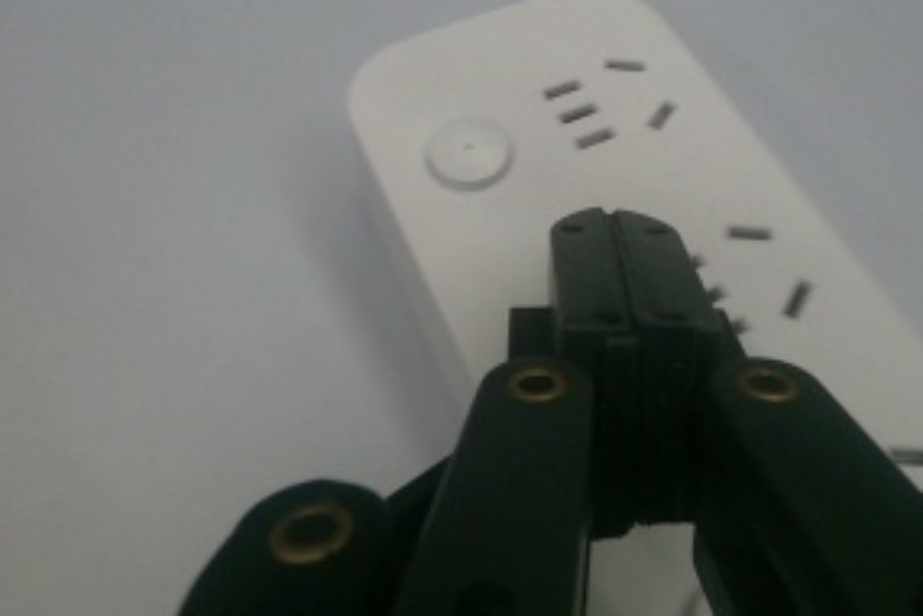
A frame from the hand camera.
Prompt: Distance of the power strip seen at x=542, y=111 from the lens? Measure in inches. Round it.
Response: 5 in or so.

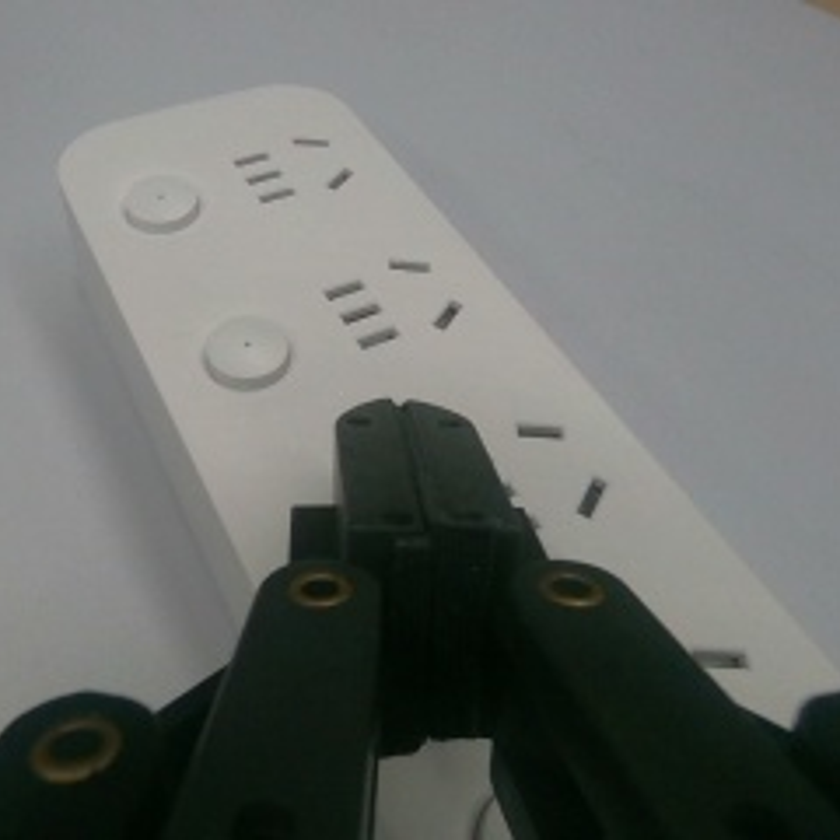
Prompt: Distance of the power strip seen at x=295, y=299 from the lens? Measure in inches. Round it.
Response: 5 in or so.

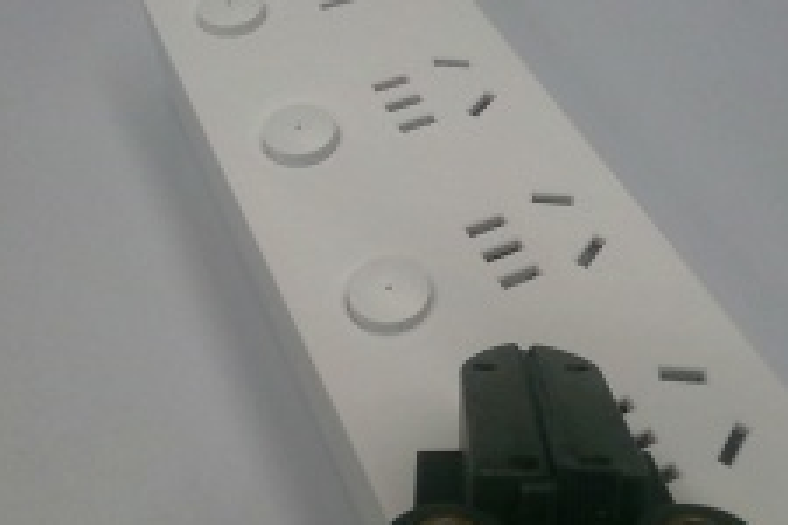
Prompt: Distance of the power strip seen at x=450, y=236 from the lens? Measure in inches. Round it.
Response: 5 in or so.

